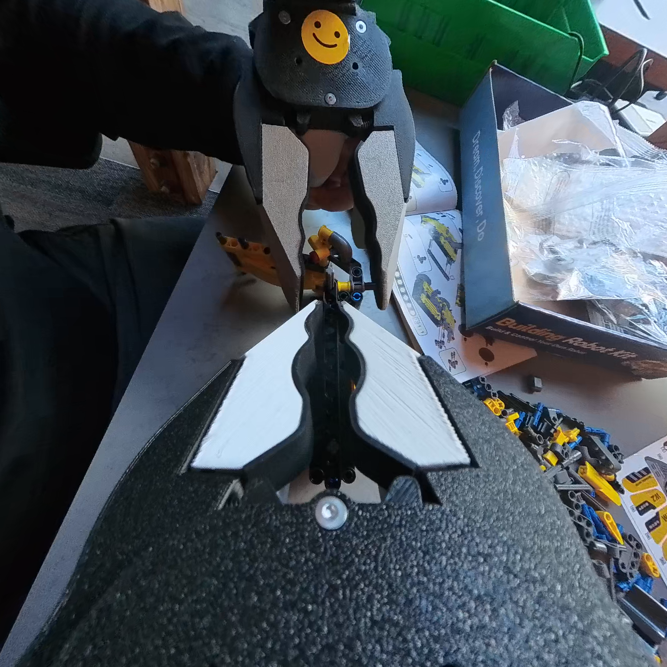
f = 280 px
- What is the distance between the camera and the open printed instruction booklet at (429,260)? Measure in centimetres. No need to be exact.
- around 28 cm
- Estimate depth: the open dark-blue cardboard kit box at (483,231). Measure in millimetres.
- around 265 mm
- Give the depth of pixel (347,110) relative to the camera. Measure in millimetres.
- around 154 mm
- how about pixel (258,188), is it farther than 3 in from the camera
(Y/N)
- Y
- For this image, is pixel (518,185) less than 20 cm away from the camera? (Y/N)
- N
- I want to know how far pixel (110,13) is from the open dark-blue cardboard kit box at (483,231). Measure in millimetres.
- around 349 mm
